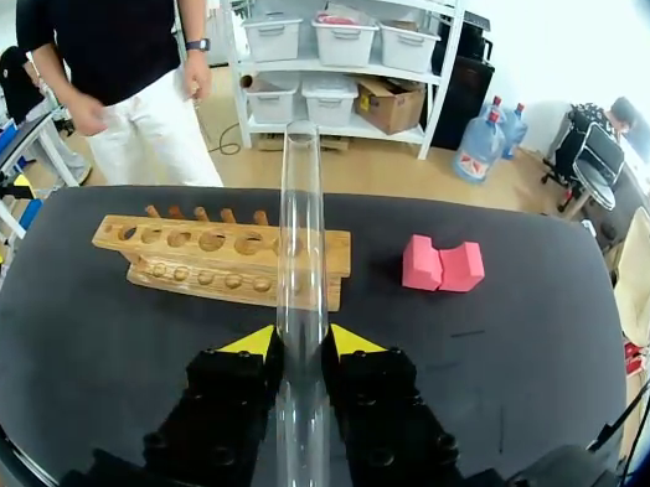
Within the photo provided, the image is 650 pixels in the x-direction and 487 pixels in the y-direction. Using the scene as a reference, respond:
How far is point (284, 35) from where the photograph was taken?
3.132 feet

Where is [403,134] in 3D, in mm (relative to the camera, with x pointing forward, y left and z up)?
(1465, -492, 666)

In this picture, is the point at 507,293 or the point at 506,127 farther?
the point at 506,127

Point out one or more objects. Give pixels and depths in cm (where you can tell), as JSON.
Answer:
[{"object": "pink block", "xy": [447, 260], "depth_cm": 26.5}, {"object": "clear test tube", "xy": [300, 316]}, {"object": "wooden rack", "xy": [221, 260], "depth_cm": 18.0}]

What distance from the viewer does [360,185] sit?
1.43 metres

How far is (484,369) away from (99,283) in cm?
46.0

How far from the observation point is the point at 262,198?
1.067 feet

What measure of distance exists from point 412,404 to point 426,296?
0.21 metres

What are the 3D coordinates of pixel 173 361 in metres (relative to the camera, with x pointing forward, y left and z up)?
(0.207, 0.146, -0.118)

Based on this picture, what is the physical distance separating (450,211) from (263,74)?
5.093ft

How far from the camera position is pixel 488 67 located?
107.9cm

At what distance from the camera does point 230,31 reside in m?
0.91

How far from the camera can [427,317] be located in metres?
0.25

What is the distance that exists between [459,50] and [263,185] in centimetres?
149.6

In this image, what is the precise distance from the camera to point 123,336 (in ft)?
0.69

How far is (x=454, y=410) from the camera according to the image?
0.637 feet

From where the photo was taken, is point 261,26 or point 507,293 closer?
point 507,293

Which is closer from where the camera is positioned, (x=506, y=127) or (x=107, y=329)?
(x=107, y=329)
